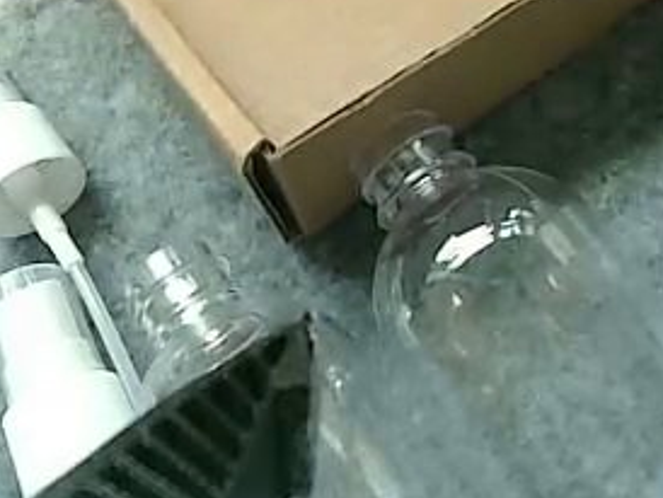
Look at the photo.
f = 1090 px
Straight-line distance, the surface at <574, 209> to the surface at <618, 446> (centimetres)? 4
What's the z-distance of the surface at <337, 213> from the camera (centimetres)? 21
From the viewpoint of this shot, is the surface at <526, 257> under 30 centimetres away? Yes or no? Yes
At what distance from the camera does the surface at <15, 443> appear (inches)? 8
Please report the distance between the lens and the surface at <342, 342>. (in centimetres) 21
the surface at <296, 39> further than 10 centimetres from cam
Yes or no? Yes
